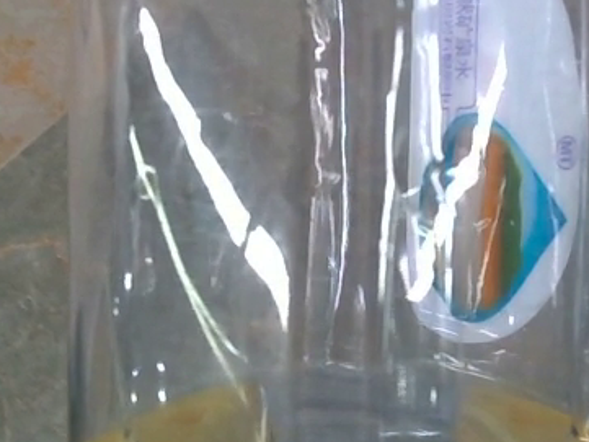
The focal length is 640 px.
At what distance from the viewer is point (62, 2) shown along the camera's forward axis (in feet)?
1.926

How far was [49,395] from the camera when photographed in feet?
1.169

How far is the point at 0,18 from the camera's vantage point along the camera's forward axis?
1.871 feet

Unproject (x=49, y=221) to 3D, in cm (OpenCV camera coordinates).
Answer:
(-16.9, -0.1, 46.3)

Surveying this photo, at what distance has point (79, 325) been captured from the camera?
366 millimetres

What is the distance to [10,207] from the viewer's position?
0.498 metres

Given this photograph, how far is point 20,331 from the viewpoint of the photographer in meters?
0.402

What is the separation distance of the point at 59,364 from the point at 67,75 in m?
0.344

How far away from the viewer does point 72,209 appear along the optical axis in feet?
1.431

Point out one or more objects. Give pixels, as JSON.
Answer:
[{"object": "clear bottle", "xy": [354, 128]}]

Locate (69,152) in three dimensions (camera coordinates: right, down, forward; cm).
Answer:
(-16.6, -5.2, 49.1)

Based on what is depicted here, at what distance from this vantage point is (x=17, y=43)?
1.924ft
